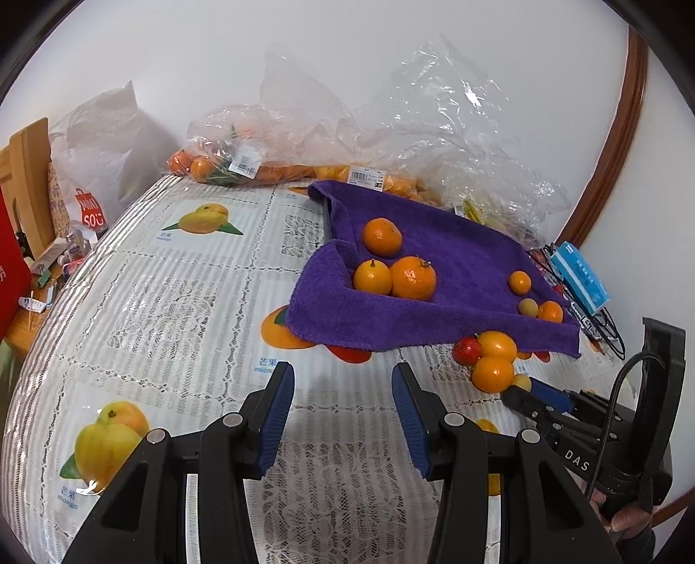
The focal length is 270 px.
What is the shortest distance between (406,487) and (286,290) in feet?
0.557

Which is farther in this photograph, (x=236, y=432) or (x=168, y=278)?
(x=168, y=278)

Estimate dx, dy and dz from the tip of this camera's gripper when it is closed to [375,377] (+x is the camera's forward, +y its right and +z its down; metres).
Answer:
(0.051, 0.022, 0.018)

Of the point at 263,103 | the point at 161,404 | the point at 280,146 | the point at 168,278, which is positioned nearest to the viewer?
the point at 161,404

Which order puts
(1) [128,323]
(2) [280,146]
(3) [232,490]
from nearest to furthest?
(3) [232,490] → (1) [128,323] → (2) [280,146]

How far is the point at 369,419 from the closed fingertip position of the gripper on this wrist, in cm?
5.1

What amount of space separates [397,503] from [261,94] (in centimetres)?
41.2

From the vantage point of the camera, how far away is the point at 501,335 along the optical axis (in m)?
0.207

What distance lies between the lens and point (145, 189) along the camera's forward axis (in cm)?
33.9

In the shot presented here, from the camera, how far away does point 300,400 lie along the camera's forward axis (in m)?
0.154

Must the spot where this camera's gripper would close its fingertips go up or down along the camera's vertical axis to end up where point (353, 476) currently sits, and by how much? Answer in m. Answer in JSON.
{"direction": "down", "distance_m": 0.064}

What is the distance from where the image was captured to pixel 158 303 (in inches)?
6.60

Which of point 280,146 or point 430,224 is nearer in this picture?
point 280,146

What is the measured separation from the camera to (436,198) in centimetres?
38.0

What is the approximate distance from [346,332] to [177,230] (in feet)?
0.658

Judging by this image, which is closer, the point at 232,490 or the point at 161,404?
the point at 232,490

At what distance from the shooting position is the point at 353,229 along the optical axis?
301mm

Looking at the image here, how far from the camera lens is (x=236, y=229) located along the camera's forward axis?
0.832 ft

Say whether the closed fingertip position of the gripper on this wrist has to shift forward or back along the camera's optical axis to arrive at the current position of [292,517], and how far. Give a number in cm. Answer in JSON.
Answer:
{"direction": "back", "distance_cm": 2.8}

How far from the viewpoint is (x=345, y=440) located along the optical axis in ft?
0.469

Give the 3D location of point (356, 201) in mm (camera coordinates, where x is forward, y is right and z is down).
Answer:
(323, 17, -127)

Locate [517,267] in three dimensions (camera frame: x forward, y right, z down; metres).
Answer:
(0.364, 0.281, -0.055)

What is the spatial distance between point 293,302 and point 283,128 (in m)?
0.228

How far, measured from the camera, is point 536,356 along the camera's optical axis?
249 mm

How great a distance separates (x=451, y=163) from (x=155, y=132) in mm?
555

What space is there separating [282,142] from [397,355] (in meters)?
0.283

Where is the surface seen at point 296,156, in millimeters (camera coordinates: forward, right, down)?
(291, -58, -179)
